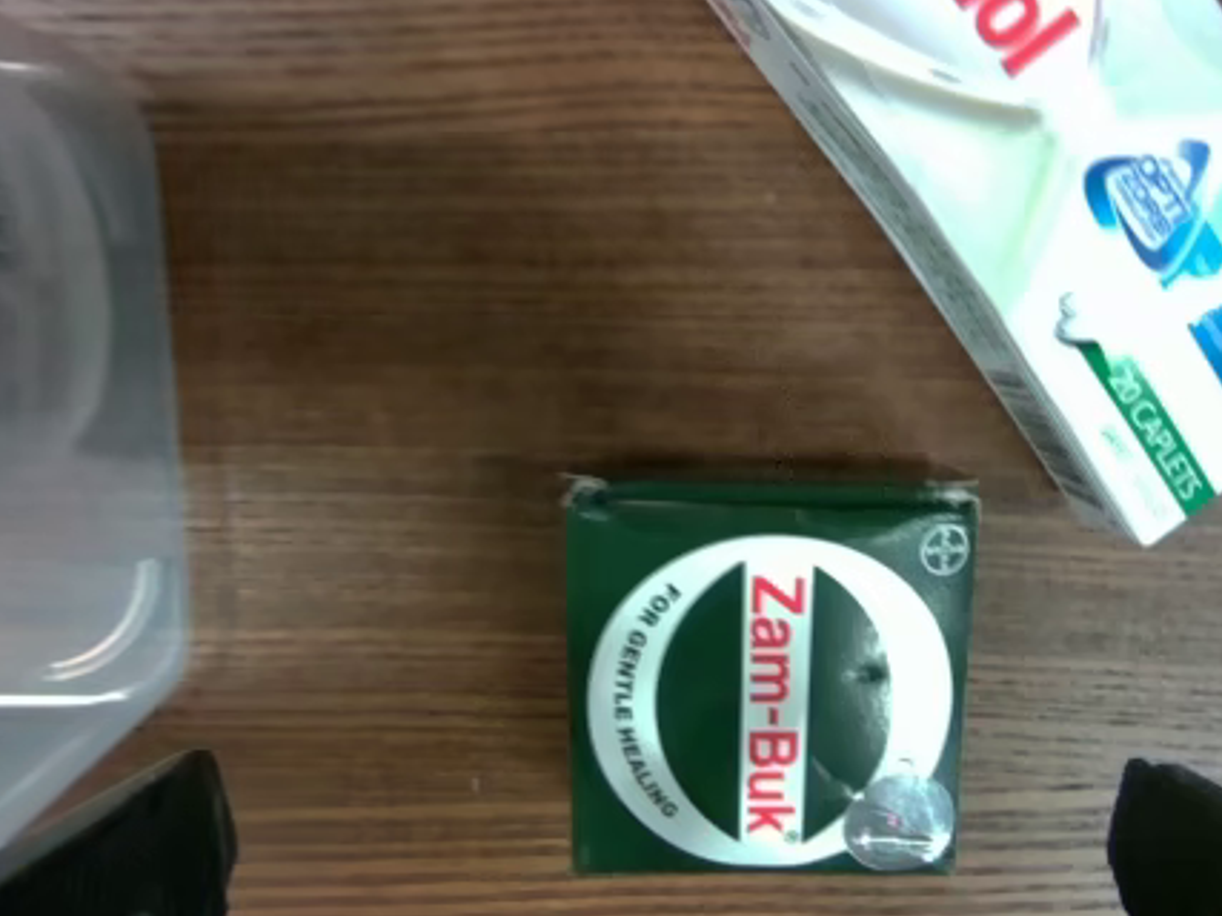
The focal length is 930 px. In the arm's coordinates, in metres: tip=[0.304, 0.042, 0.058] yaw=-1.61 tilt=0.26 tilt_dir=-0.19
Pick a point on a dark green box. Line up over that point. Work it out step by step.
Dark green box: at (771, 596)
Where the gripper would land: (684, 650)
Gap right in the picture ≈ 0.012 m
Gap up in the picture ≈ 0.008 m
Picture right, in the arm's axes = (cos(yaw), sin(yaw)) = (cos(-1.61), sin(-1.61)) = (-0.039, -0.999)
Picture up, in the arm's axes = (-sin(yaw), cos(yaw)) = (0.999, -0.039)
Move = gap right * picture right + gap up * picture up = 0.012 * (-0.039, -0.999) + 0.008 * (0.999, -0.039) = (0.008, -0.012) m
Goal = tip + move = (0.304, 0.042) + (0.008, -0.012) = (0.312, 0.030) m
Length of the move = sqrt(0.008^2 + (-0.012)^2) = 0.014 m
Lined up before moving (within 0.02 m)? 0.014 < 0.02, so yes
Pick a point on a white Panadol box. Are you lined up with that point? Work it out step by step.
White Panadol box: at (1025, 87)
Where the gripper would land: (684, 650)
Gap right in the picture ≈ 0.044 m
Gap up in the picture ≈ 0.079 m
Picture right, in the arm's axes = (cos(yaw), sin(yaw)) = (cos(-1.61), sin(-1.61)) = (-0.039, -0.999)
Picture up, in the arm's axes = (-sin(yaw), cos(yaw)) = (0.999, -0.039)
Move = gap right * picture right + gap up * picture up = 0.044 * (-0.039, -0.999) + 0.079 * (0.999, -0.039) = (0.077, -0.047) m
Goal = tip + move = (0.304, 0.042) + (0.077, -0.047) = (0.381, -0.005) m
Length of the move = sqrt(0.077^2 + (-0.047)^2) = 0.090 m
Lined up (within 0.02 m)? 0.090 >= 0.02, so no
